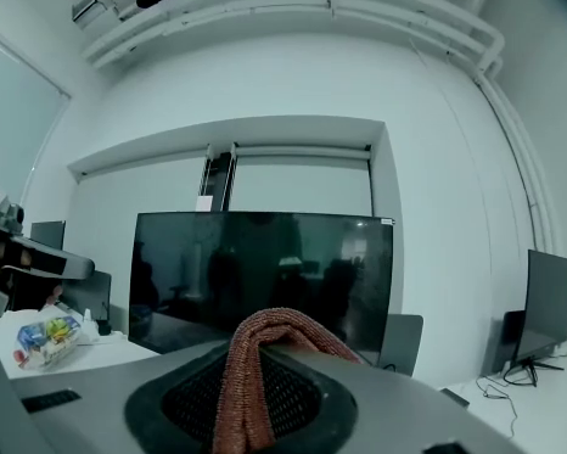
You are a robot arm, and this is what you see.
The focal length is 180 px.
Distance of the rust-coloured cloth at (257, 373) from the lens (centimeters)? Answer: roughly 7.7 cm
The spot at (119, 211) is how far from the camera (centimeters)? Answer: roughly 86.9 cm
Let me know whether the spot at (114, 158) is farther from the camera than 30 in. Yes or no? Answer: yes
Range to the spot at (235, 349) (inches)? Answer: roughly 3.1 in
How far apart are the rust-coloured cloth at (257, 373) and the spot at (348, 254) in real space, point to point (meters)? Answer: roughly 0.307 m
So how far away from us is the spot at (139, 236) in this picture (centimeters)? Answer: roughly 39.6 cm
